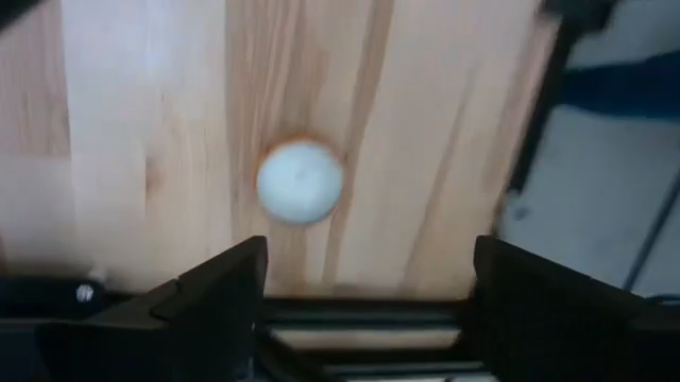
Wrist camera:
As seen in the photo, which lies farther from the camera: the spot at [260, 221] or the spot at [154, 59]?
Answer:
spot at [260, 221]
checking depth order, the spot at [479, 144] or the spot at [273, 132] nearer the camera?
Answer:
spot at [273, 132]
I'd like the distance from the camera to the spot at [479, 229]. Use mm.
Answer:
326
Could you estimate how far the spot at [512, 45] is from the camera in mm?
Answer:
289
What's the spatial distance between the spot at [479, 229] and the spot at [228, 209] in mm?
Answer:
227
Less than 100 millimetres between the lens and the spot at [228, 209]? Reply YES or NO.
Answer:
NO
